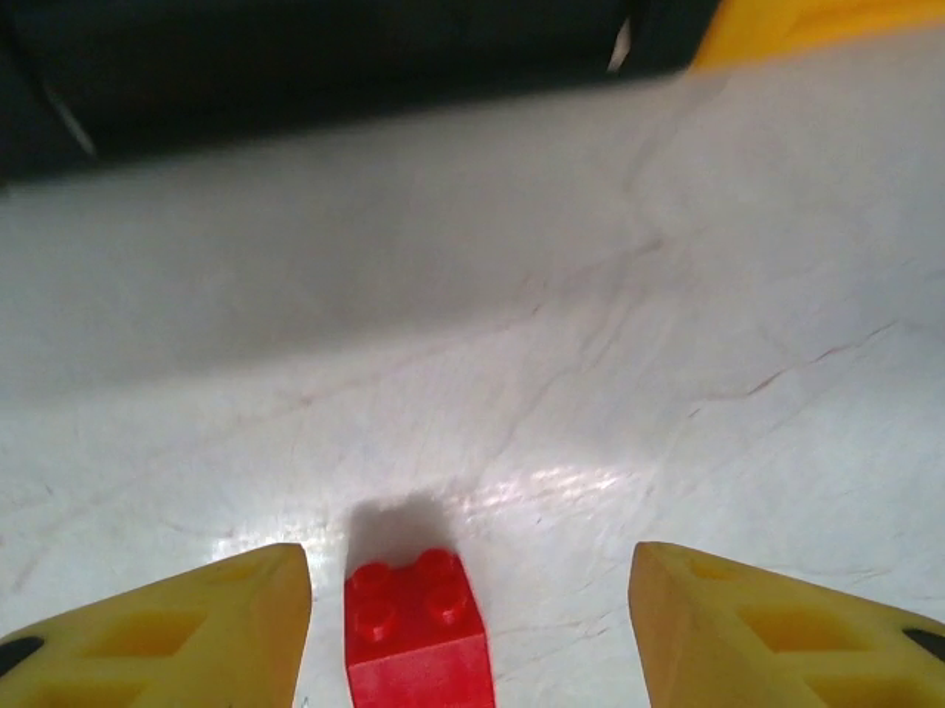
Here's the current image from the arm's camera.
Q: What would it take, sideways and vertically, for the arm to point at the red lego?
[a] 0.4 in to the left, 1.5 in up
[b] 0.4 in to the left, 1.5 in down
A: b
Q: Given the gripper's current pointing direction, how far ahead of the fingertips is the red lego?
[a] 1.6 in
[b] 5.3 in
[c] 0.9 in
[d] 2.9 in
A: c
